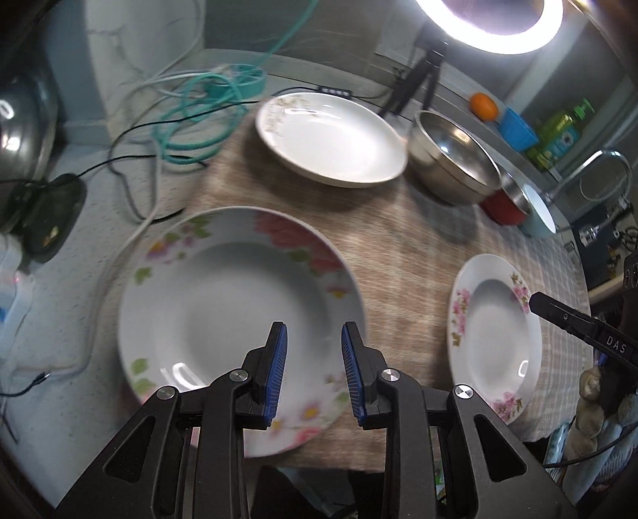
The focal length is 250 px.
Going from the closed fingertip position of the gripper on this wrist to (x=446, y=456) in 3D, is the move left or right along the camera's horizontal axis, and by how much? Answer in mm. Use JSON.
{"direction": "right", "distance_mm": 42}

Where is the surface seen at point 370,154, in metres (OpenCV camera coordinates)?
(0.071, -0.143, 0.288)

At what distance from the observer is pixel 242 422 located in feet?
0.21

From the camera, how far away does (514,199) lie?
31.2 centimetres

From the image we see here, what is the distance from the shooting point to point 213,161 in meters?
0.22

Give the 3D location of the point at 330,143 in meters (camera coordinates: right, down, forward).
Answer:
(0.019, -0.151, 0.279)

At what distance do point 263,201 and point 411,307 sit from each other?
172 millimetres

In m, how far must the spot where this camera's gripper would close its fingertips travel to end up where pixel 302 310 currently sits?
0.06

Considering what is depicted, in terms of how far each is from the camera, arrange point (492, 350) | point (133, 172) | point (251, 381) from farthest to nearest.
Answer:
point (133, 172), point (492, 350), point (251, 381)

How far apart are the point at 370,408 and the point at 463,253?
26.2 centimetres

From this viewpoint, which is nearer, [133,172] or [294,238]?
[294,238]

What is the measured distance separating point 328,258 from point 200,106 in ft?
1.12

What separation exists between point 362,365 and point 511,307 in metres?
0.27

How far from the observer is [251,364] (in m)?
0.09

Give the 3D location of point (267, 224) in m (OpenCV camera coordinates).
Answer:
(-0.036, -0.031, 0.183)

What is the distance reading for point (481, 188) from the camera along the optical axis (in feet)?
0.71

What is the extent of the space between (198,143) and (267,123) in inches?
3.96

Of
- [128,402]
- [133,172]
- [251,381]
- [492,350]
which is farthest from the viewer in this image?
[133,172]

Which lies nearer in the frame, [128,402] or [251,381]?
[251,381]

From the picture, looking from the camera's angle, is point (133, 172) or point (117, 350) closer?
point (117, 350)

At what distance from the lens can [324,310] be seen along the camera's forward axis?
0.590ft

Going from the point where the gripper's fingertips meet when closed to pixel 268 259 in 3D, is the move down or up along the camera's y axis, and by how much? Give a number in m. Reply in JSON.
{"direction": "up", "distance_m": 0.039}

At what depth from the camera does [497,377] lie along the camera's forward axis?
204 mm

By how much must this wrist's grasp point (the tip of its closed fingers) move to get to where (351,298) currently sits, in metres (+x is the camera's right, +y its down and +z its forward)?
(0.026, -0.011, 0.044)

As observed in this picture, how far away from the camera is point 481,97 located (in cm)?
34.6

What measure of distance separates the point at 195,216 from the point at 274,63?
0.42 meters

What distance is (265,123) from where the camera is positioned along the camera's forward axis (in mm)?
241
